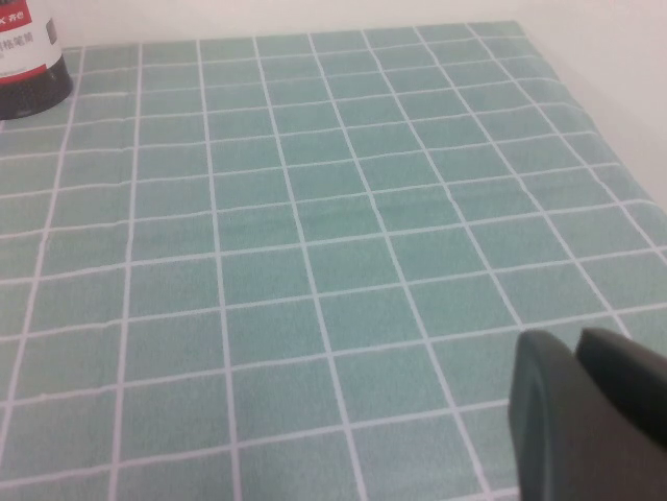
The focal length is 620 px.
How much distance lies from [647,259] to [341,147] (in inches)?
7.88

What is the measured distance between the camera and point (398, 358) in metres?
0.30

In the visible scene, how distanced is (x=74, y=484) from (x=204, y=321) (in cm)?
9.4

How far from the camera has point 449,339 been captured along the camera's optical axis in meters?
0.31

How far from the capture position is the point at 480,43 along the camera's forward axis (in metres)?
0.55

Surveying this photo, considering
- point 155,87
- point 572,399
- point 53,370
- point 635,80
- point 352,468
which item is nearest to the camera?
point 572,399

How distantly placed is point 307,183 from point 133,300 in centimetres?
13.5

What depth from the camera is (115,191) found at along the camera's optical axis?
15.39 inches

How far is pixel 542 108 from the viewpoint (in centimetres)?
47.5

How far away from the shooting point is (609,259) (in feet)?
1.16

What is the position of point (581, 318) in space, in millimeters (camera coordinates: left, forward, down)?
(-130, 321, 31)

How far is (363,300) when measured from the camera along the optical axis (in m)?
0.33

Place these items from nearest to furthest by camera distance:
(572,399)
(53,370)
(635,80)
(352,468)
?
(572,399)
(352,468)
(53,370)
(635,80)

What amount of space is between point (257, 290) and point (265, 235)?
0.146ft

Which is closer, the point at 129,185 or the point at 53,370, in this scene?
the point at 53,370

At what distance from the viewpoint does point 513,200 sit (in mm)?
391

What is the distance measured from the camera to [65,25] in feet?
1.72

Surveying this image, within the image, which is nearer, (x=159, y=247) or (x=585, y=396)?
(x=585, y=396)

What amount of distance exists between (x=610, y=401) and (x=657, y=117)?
1.743 feet

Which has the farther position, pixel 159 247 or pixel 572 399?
pixel 159 247

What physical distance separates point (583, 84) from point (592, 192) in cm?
24.5

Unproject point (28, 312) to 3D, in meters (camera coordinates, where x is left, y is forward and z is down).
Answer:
(0.148, 0.317, 0.028)

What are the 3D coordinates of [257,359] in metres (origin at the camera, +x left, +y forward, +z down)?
(0.032, 0.296, 0.048)
